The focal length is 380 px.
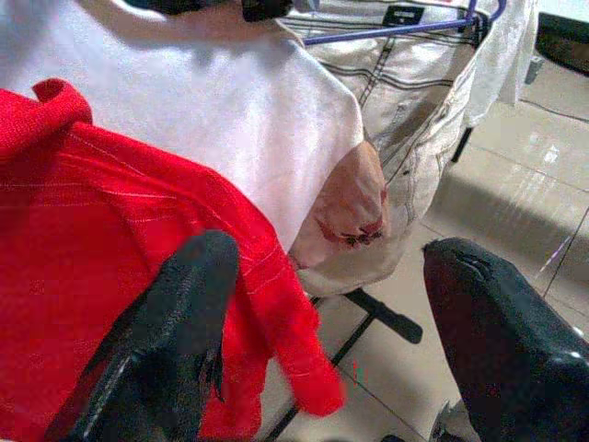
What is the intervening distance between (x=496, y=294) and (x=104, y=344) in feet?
0.23

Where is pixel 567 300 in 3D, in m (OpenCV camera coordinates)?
(0.685, 0.204, 0.950)

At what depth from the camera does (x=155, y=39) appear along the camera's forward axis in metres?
0.26

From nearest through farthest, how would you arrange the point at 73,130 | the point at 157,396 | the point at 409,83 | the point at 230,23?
the point at 157,396
the point at 73,130
the point at 230,23
the point at 409,83

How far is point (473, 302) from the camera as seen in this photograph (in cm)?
7.6

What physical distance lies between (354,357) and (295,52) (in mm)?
721

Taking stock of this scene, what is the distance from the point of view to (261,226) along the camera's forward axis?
0.20 meters

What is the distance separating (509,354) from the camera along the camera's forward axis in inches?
2.55

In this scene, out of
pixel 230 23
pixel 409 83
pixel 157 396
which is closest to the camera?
pixel 157 396

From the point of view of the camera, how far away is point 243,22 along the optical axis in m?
0.28

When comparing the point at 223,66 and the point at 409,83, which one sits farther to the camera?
the point at 409,83

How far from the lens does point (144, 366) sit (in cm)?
5.8

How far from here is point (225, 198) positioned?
192 millimetres

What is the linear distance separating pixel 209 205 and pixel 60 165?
0.07 metres

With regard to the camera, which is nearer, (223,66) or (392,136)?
(223,66)

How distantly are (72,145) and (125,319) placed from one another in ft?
0.48

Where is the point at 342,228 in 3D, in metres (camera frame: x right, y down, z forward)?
(0.046, 0.009, 0.386)

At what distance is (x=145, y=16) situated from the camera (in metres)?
0.25

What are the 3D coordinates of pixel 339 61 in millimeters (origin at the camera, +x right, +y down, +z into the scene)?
(45, -175, 411)

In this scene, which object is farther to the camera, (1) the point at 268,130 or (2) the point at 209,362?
(1) the point at 268,130

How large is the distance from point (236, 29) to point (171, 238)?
0.17 metres

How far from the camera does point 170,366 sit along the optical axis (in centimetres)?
6.2

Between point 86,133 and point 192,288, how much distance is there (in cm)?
14.2
